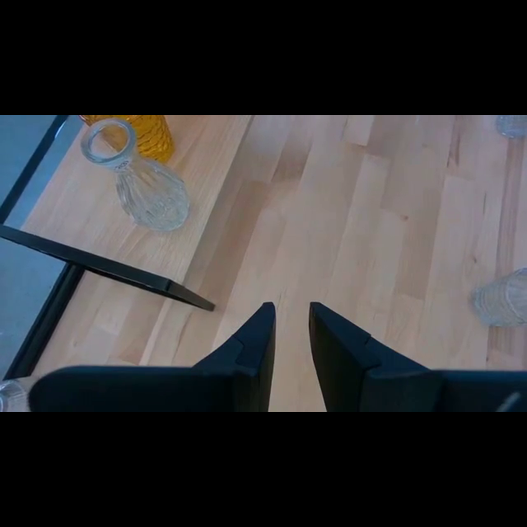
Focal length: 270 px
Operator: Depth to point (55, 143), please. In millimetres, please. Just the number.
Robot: 1529
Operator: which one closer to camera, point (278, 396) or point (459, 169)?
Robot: point (278, 396)
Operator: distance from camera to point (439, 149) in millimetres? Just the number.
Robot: 468
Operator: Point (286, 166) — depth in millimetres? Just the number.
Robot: 468
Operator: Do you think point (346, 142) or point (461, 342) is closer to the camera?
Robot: point (461, 342)
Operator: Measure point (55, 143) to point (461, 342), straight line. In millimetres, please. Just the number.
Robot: 2062
